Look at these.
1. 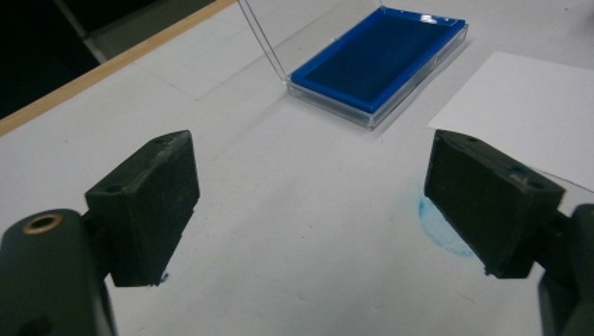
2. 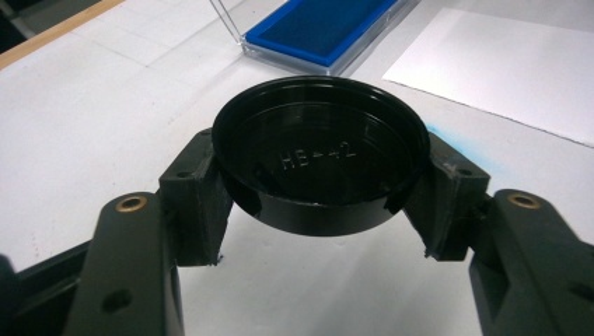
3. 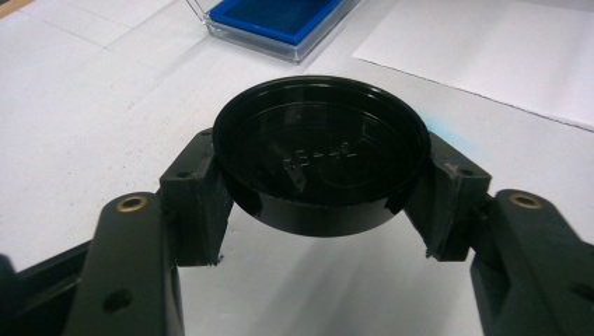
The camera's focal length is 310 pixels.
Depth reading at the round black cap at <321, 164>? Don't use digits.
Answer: Eight centimetres.
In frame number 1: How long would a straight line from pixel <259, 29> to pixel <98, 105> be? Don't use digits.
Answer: Twenty centimetres.
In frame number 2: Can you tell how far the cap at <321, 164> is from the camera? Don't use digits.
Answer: Eight centimetres.
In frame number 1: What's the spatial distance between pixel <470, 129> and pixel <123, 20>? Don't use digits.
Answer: One hundred seventy-three centimetres.
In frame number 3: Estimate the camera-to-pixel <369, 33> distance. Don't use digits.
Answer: Twenty-two centimetres.
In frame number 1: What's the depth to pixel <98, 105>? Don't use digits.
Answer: Thirty-two centimetres.
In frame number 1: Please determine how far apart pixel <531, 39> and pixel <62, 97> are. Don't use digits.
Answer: Fifty-one centimetres.
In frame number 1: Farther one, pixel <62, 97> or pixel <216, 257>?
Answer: Pixel <62, 97>.
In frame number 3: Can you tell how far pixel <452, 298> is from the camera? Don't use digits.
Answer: Twelve centimetres.
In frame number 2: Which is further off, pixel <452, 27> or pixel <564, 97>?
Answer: Pixel <452, 27>.
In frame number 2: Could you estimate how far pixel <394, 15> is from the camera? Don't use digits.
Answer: Twenty-five centimetres.
